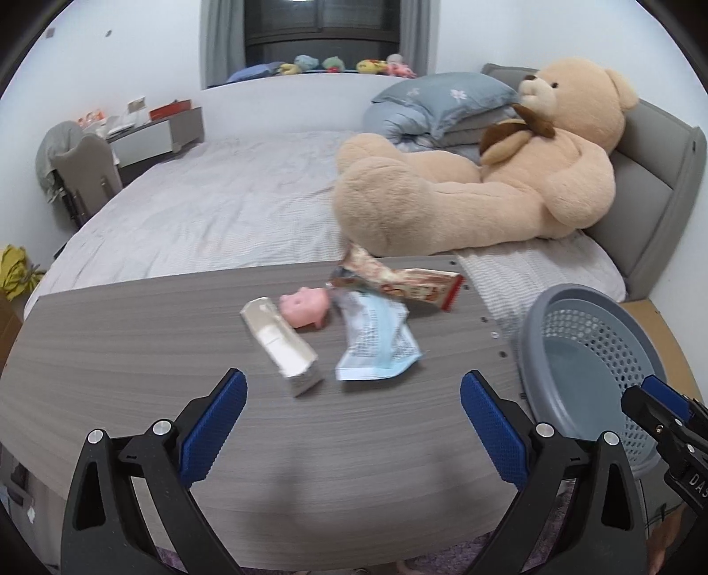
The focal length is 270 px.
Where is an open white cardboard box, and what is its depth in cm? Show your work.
Location: (283, 341)
Endpoints: (266, 354), (297, 333)
Size in pixels = sqrt((297 - 266)^2 + (354 - 333)^2) = 37 px
Physical size: about 2.8 cm
Distance = focal length * physical size / size in pixels = 270 * 2.8 / 37 = 20.4 cm
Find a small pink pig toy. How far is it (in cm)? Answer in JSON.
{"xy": [305, 305], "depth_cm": 23.9}
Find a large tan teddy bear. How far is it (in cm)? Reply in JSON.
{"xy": [509, 177], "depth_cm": 60.2}
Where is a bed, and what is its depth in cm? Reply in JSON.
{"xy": [213, 199], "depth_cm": 69.3}
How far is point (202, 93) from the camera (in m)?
1.137
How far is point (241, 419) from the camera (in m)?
0.185
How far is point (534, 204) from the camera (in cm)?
51.8
